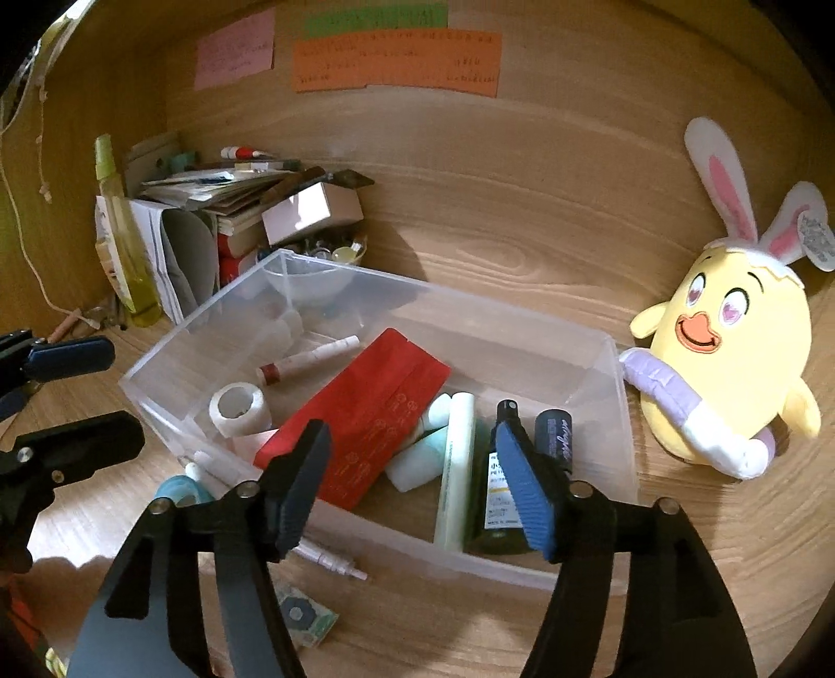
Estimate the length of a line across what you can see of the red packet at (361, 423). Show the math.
True size ≈ 5.5 cm
Edges: (319, 391), (395, 449)
Size in the image = √((395 - 319)² + (449 - 391)²) = 96 px
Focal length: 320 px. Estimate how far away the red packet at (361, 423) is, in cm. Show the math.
Depth = focal length × true size / size in the image = 320 × 5.5 / 96 = 18.3 cm
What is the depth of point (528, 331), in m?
0.206
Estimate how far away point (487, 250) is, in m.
0.297
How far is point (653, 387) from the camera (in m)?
0.170
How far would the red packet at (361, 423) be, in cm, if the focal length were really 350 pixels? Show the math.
Depth = focal length × true size / size in the image = 350 × 5.5 / 96 = 20.1 cm
